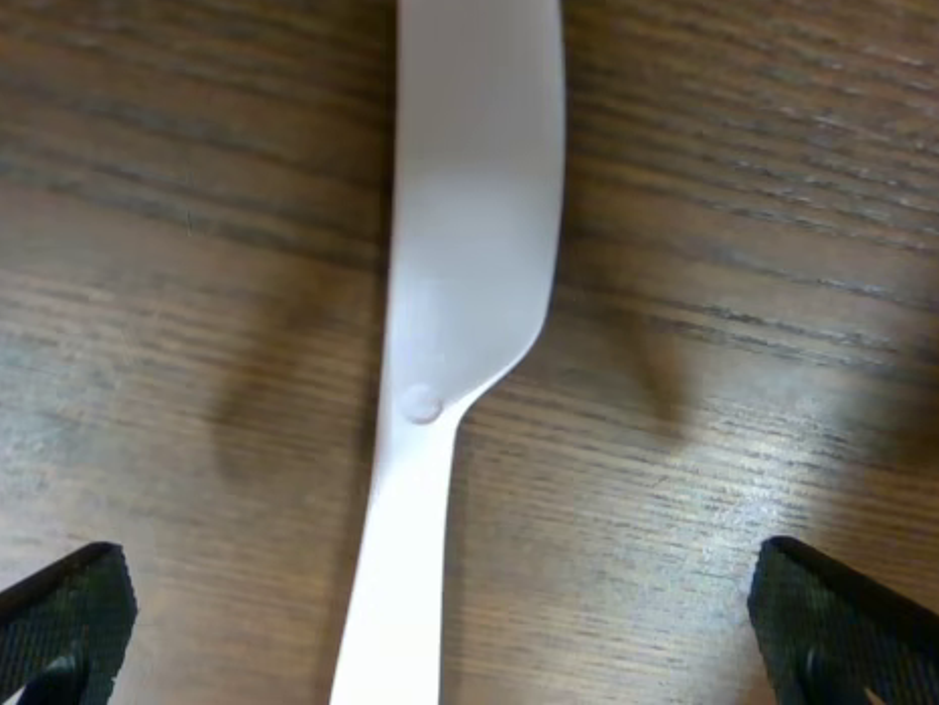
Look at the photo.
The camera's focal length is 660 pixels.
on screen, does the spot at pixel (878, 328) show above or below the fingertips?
above
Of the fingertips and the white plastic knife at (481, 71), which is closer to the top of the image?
the white plastic knife at (481, 71)
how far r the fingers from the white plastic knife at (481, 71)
69 mm
